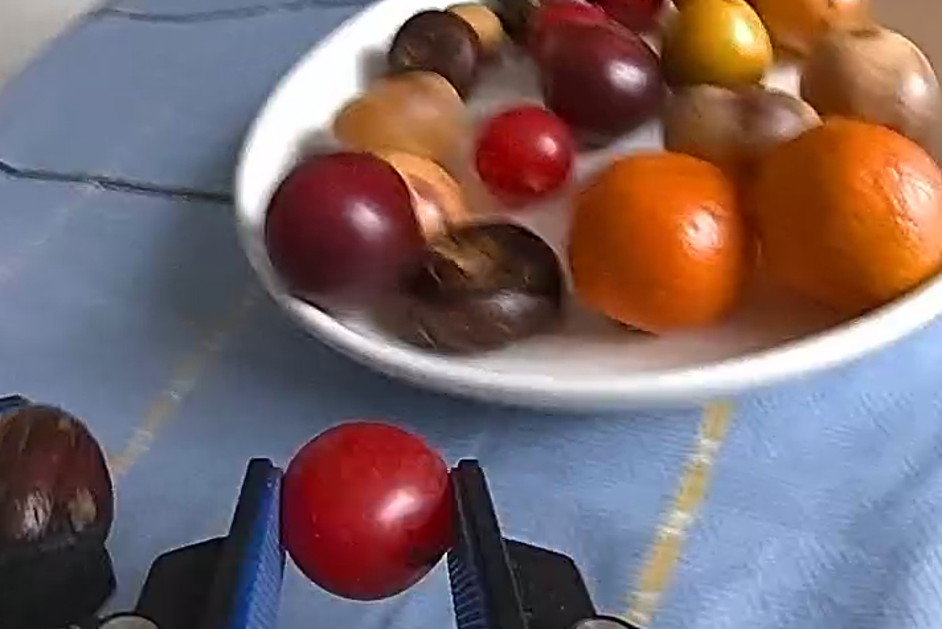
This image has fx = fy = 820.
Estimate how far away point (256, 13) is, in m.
0.483
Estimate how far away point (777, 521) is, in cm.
15.6
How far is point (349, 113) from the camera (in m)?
0.262
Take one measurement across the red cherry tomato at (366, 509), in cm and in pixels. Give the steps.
Actual size ≈ 2.7 cm
Endpoints: (366, 423), (366, 599)
Apparent size = 599 - 423 = 176 px
